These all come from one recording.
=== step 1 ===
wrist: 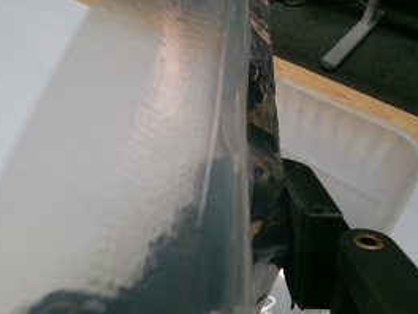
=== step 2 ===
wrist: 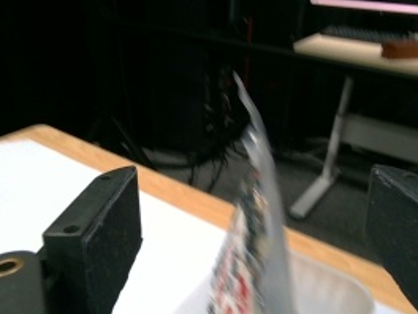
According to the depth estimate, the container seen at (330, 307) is 298mm from the camera.
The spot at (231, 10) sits 1932mm from the camera.
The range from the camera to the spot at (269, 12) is 1887mm.
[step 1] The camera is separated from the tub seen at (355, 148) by 258mm.
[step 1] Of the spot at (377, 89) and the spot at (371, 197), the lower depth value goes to the spot at (371, 197).
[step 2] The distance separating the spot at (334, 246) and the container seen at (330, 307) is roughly 1162mm.
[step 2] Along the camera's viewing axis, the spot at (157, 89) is 1744mm out.
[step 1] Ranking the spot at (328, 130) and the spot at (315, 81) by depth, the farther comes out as the spot at (315, 81).
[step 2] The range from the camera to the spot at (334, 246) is 1364mm.
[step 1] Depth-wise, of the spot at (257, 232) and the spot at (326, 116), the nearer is the spot at (257, 232).
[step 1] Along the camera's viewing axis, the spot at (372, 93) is 1310mm out.
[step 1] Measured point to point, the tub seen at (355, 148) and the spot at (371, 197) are 40mm apart.
